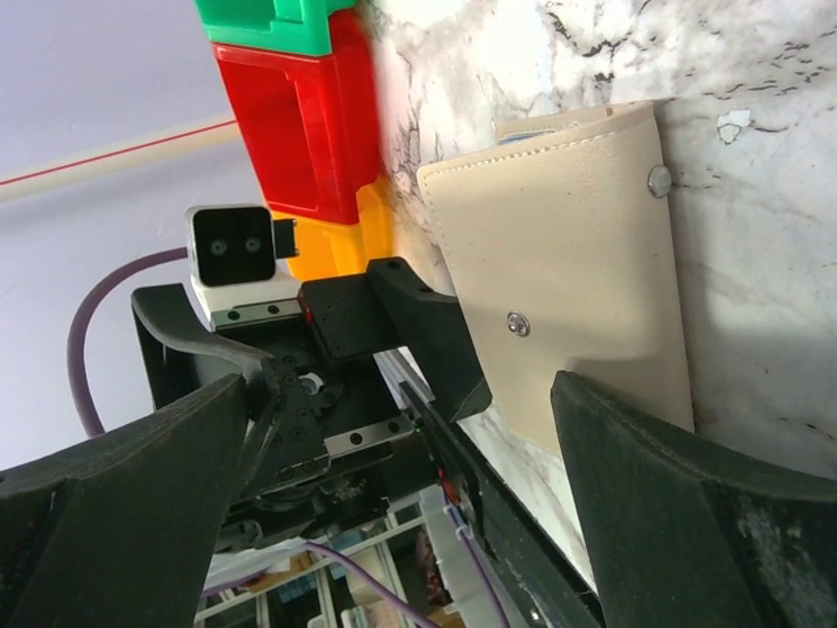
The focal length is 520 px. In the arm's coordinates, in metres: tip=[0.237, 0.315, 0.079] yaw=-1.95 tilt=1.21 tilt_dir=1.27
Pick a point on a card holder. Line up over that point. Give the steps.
Card holder: at (553, 229)
Spot straight below the gripper: (519, 343)
Offset right in the image ~ 0.000 m
Offset up in the image ~ 0.047 m
Image right, in the arm's axes = (cos(yaw), sin(yaw)) = (cos(-1.95), sin(-1.95)) = (-0.370, -0.929)
Image up, in the arm's axes = (-sin(yaw), cos(yaw)) = (0.929, -0.370)
Move = offset right * image right + offset up * image up = 0.000 * (-0.370, -0.929) + 0.047 * (0.929, -0.370) = (0.044, -0.017) m
Goal = tip + move = (0.237, 0.315) + (0.044, -0.017) = (0.281, 0.298) m
Length of the move = sqrt(0.044**2 + (-0.017)**2) = 0.047 m
Lined up before the move (within 0.02 m)? 0.047 >= 0.02, so no
